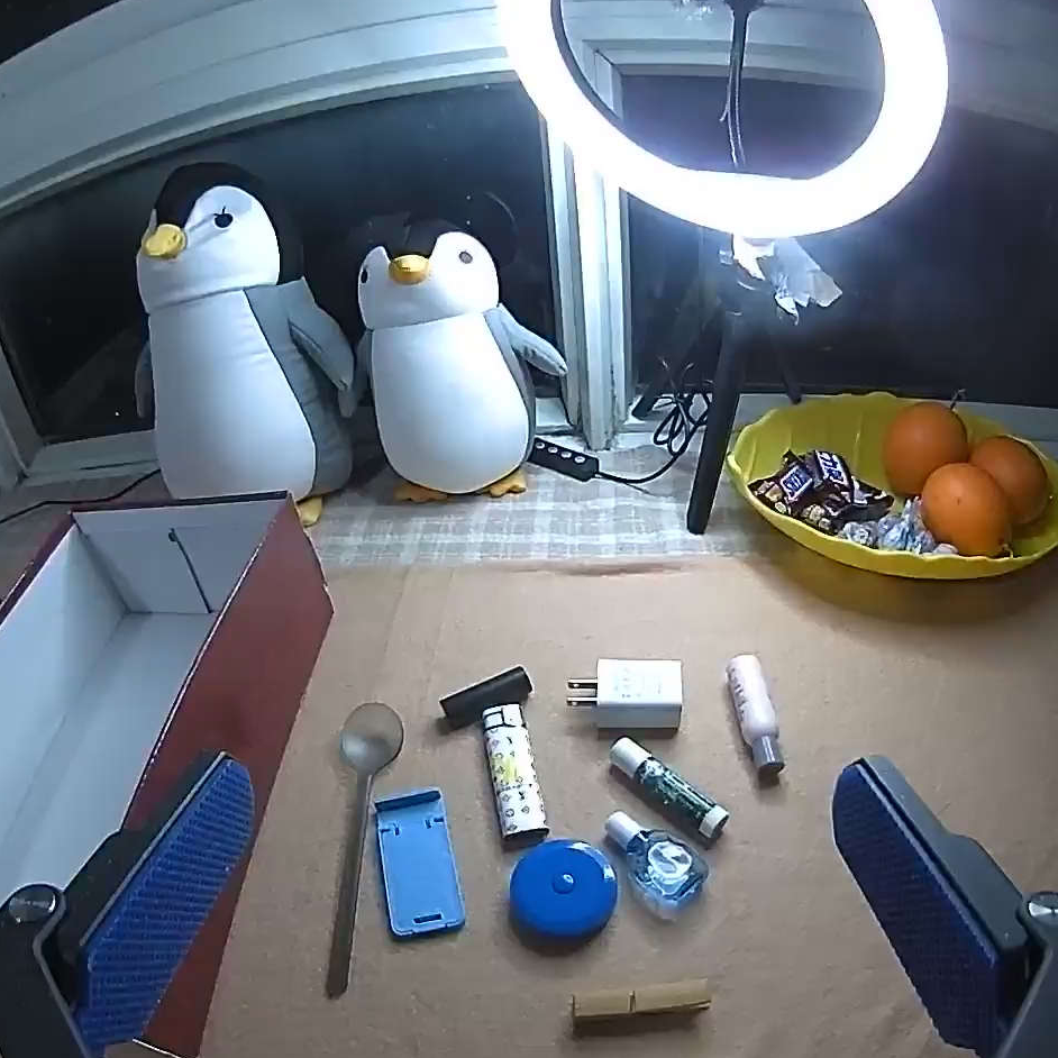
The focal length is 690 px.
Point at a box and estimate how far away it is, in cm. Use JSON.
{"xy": [165, 631], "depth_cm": 46.1}
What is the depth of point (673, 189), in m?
0.394
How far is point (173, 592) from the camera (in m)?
0.461
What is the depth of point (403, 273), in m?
0.450
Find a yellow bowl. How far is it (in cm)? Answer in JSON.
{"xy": [846, 423], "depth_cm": 53.9}
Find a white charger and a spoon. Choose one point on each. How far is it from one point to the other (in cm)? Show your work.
White charger: at (627, 692), depth ≈ 37.0 cm
Spoon: at (371, 738), depth ≈ 37.3 cm
Gap across the image ≈ 14.5 cm
Depth gap = 37.3 - 37.0 = 0.3 cm
Total distance = sqrt(gap across the image^2 + depth gap^2) = sqrt(14.5^2 + 0.3^2) = 14.5 cm
